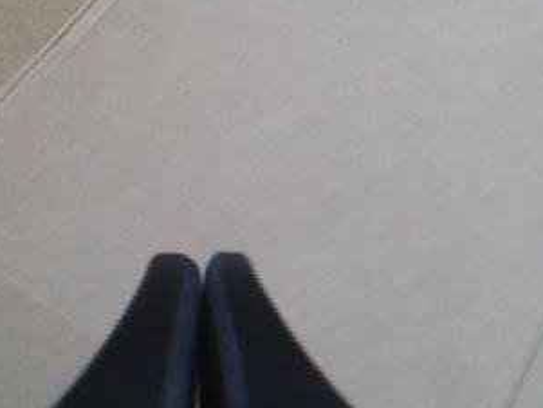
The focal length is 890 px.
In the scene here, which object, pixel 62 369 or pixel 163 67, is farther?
pixel 163 67

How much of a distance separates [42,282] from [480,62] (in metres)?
0.17

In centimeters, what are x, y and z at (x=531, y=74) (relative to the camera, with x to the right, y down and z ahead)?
(9.2, -4.6, 32.4)

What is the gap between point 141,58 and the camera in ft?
1.04

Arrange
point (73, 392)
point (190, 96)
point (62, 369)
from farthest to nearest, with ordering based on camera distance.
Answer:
point (190, 96) → point (62, 369) → point (73, 392)

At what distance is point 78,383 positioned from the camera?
8.7 cm

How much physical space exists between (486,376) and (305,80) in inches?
4.44

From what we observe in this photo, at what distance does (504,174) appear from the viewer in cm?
30.3

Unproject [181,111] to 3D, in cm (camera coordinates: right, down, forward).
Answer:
(-3.1, -3.2, 30.7)

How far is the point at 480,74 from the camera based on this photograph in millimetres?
322

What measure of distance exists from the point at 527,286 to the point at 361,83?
0.09 metres

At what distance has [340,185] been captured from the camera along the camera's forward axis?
0.30 meters

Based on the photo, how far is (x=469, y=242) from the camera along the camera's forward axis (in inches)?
11.43

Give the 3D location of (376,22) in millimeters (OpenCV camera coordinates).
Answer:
(39, -67, 331)

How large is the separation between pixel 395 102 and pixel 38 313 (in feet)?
0.46

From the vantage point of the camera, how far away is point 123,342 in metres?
0.10

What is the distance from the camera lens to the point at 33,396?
259 millimetres

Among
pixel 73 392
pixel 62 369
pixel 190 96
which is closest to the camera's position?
pixel 73 392

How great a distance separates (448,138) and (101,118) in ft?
0.39

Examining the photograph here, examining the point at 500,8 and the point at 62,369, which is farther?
the point at 500,8

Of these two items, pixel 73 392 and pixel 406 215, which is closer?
pixel 73 392

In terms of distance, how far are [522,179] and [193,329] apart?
0.22 meters

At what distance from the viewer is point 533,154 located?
0.31 meters
